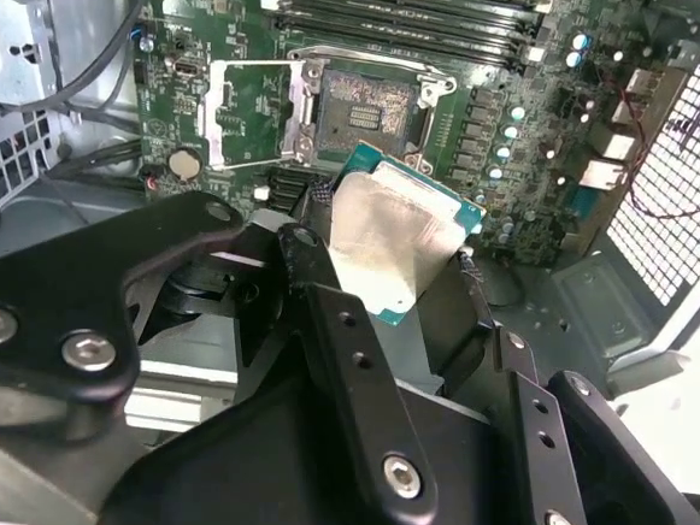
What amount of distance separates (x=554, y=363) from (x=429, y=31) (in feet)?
0.669

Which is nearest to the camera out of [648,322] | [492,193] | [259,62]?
[648,322]

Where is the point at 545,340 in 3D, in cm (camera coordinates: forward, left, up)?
(29.3, -12.0, -4.8)

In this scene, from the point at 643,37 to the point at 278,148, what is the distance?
0.226 meters

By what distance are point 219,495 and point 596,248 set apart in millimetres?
311

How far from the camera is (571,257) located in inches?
13.17

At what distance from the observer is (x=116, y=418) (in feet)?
0.203

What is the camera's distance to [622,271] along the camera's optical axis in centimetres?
28.2

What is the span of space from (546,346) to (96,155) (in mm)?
322

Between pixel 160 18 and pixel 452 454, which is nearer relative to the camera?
pixel 452 454

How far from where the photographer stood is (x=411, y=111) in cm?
29.8

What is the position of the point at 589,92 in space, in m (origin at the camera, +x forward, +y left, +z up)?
(0.288, -0.145, 0.103)

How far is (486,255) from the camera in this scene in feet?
1.185

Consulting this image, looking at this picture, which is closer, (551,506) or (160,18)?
(551,506)

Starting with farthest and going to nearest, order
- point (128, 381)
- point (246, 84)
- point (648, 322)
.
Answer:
1. point (246, 84)
2. point (648, 322)
3. point (128, 381)

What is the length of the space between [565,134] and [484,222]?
0.077 meters

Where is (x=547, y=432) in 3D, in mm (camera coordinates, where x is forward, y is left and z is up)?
(85, -35, -31)

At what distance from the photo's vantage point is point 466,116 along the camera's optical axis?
11.81 inches

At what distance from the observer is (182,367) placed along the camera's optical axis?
0.735ft

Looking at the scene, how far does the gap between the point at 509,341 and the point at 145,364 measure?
0.569 feet

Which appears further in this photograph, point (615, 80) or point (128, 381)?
point (615, 80)

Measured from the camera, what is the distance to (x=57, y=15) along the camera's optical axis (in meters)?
0.287

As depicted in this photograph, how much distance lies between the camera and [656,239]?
0.844 ft
